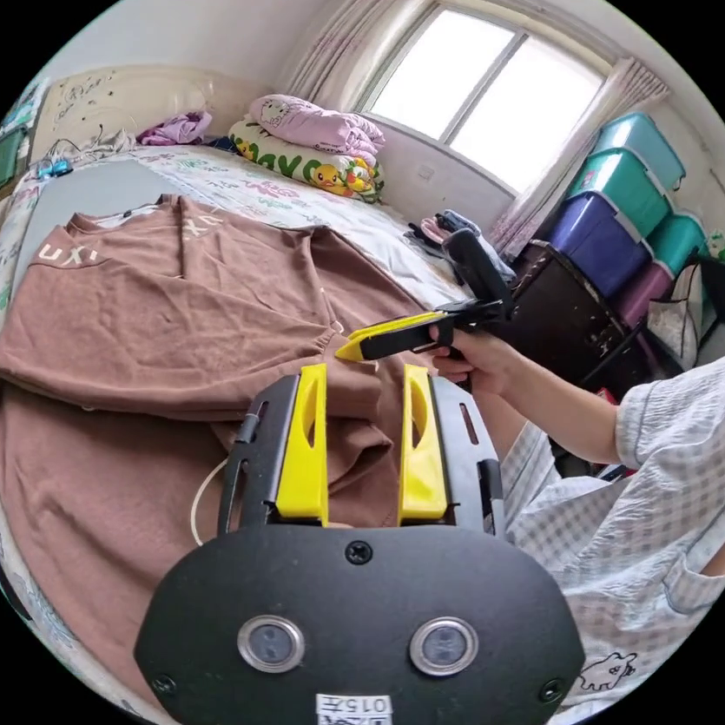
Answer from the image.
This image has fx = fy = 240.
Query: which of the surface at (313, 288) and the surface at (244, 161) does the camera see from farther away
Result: The surface at (244, 161).
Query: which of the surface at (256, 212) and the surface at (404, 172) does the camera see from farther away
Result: The surface at (404, 172).
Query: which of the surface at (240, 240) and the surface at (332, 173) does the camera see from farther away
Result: The surface at (332, 173).
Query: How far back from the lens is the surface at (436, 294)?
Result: 56.1 cm.
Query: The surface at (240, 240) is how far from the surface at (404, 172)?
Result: 164.0 cm.
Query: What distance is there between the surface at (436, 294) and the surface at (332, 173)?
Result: 101.5 cm.
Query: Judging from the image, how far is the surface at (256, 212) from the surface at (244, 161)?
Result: 103.4 cm.
